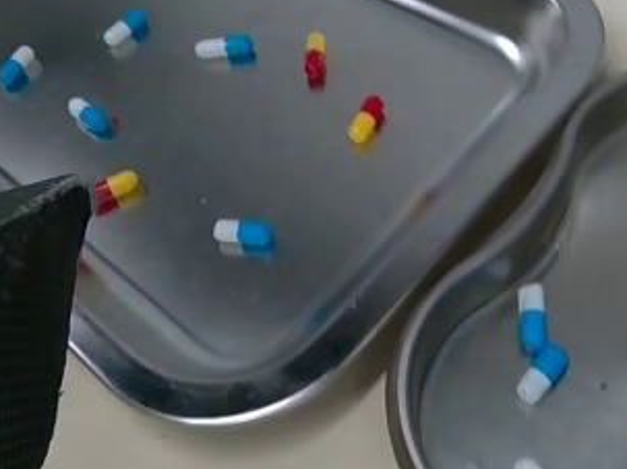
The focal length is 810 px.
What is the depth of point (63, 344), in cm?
8.8
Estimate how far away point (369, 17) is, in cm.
33.1
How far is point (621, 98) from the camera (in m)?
0.258
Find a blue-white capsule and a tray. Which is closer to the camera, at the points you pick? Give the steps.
Blue-white capsule: at (530, 296), depth ≈ 22.8 cm
Tray: at (474, 40), depth ≈ 31.1 cm
Depths: 22.8 < 31.1
Answer: blue-white capsule
